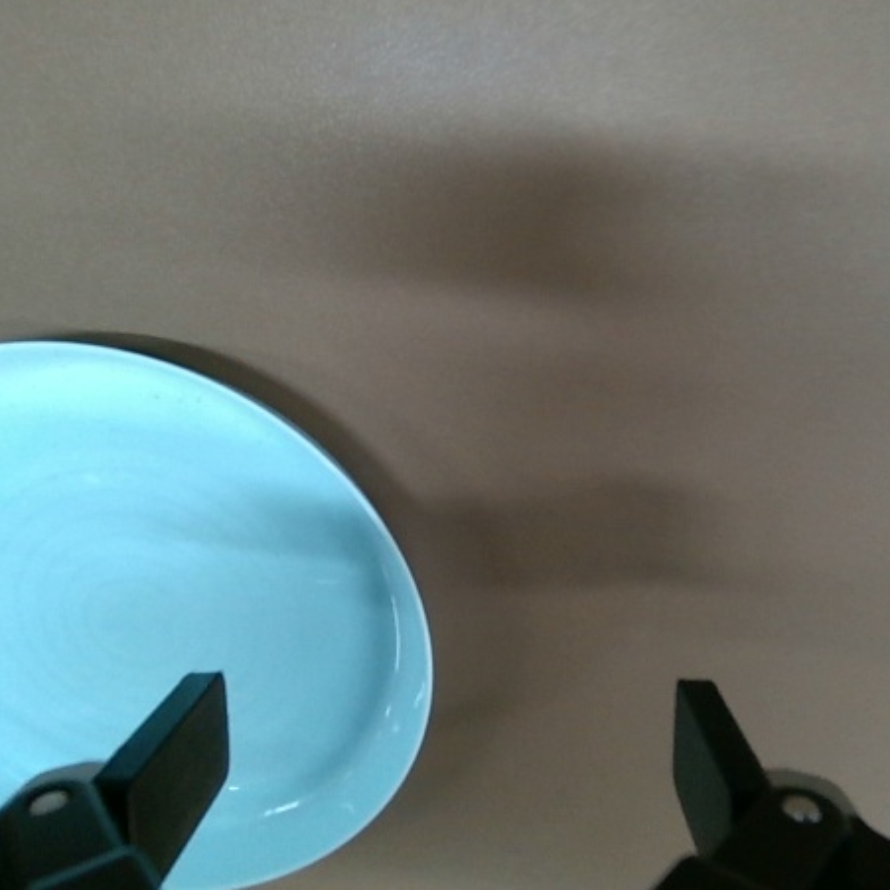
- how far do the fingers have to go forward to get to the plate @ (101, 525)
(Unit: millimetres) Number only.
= 60
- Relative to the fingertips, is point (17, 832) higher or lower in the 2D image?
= lower
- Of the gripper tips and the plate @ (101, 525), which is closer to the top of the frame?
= the plate @ (101, 525)
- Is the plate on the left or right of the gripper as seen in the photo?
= left
